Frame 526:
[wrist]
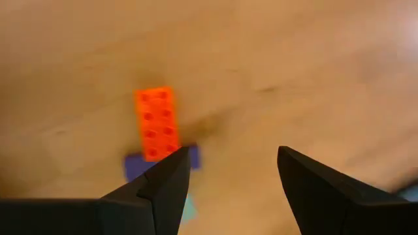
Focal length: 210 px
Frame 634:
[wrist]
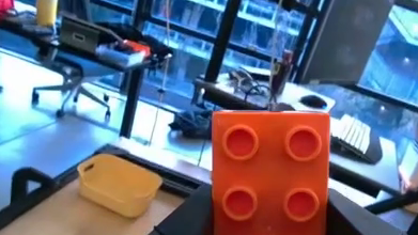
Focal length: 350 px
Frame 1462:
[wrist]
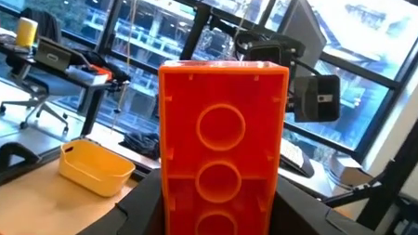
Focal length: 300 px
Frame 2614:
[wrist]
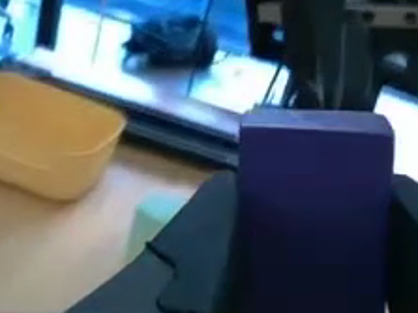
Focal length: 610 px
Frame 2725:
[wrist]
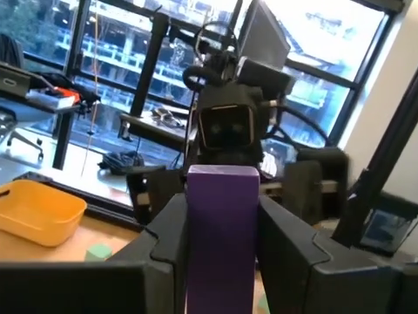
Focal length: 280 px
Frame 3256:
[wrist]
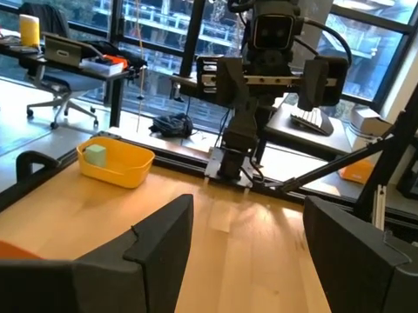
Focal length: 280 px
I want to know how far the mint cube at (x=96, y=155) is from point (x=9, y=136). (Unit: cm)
238.1
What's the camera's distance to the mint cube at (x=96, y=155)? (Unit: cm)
61.1
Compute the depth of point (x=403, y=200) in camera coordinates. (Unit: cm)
285.0
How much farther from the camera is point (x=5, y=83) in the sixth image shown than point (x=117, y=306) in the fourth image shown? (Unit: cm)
346.9
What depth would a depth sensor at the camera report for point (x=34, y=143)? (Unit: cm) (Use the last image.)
246.3
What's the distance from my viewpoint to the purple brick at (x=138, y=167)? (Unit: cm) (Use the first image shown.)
21.2
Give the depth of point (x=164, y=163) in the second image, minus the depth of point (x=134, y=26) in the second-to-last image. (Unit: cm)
-222.6
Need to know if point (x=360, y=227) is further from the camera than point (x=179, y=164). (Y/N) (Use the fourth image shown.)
N
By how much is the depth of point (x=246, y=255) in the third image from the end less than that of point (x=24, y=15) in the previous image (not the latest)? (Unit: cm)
296.2
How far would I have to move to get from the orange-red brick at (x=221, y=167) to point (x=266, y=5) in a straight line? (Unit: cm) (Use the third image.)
349.0
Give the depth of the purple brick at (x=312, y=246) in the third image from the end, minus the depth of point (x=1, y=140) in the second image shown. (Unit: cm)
-237.9
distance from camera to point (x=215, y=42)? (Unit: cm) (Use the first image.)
22.2
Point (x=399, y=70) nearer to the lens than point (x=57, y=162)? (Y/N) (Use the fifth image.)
N
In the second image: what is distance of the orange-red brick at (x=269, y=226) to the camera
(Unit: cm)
9.1
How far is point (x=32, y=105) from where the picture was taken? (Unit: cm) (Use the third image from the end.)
63.0
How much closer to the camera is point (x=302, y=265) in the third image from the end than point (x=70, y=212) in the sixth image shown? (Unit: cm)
41.6
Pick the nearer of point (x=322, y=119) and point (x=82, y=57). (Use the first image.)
point (x=82, y=57)
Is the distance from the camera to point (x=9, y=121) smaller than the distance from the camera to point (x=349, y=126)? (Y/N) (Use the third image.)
Y
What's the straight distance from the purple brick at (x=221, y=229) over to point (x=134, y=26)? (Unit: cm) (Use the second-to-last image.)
346.5
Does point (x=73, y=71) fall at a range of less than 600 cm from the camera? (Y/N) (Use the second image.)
Y
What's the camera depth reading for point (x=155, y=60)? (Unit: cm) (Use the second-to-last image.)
107.6
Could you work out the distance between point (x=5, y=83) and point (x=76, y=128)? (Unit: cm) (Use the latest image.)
142.4
